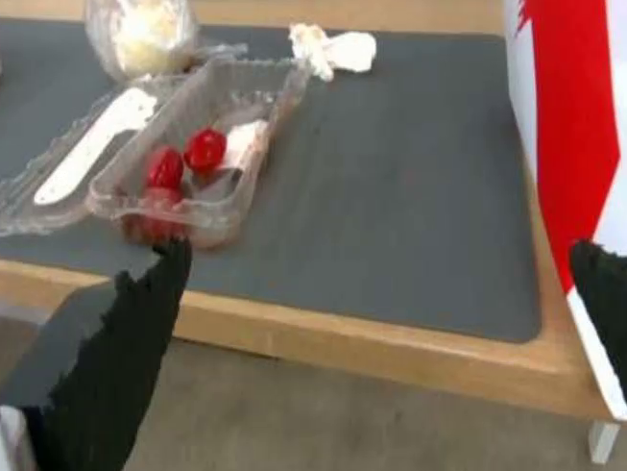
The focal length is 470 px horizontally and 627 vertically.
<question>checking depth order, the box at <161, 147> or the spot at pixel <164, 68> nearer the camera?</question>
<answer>the box at <161, 147></answer>
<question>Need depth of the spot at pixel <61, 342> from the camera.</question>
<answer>3.5 in</answer>
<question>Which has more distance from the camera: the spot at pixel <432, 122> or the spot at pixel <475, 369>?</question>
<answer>the spot at pixel <432, 122></answer>
